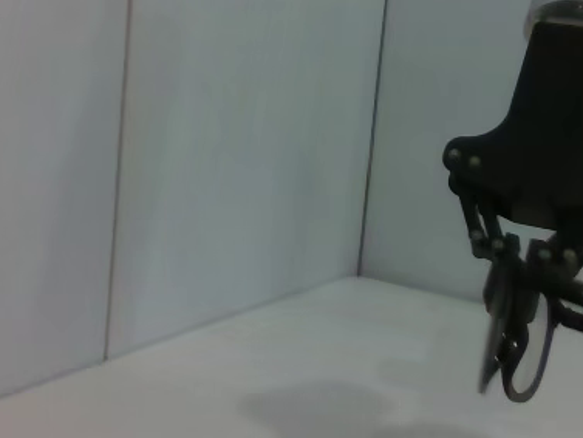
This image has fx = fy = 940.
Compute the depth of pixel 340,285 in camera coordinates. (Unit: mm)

~953 mm

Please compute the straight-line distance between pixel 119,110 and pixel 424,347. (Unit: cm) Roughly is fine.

~32 cm

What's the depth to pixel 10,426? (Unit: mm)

~558 mm

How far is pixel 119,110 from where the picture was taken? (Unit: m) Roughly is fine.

~0.64 m

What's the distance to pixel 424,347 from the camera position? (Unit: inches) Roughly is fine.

~31 in

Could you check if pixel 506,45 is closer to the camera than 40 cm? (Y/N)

N

